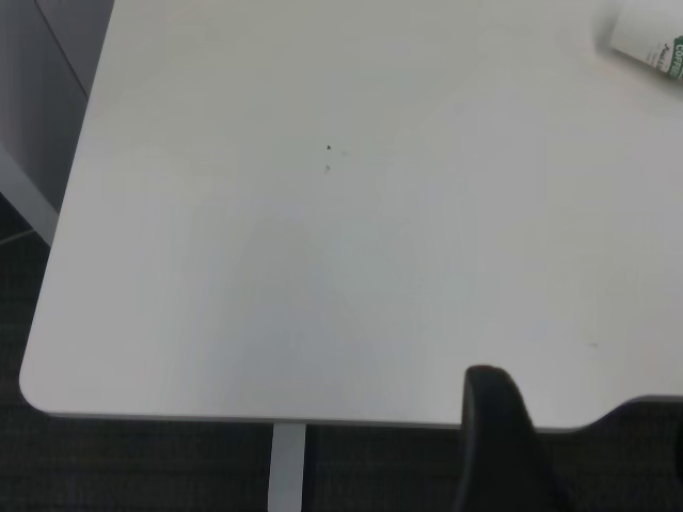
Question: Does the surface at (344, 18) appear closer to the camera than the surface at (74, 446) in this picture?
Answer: Yes.

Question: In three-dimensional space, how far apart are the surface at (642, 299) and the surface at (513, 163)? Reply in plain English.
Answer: Roughly 15.4 cm.

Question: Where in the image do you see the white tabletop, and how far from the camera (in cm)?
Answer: (320, 278), 52.9 cm

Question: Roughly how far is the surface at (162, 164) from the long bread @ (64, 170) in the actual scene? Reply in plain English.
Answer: No long bread in view, so I can't say.

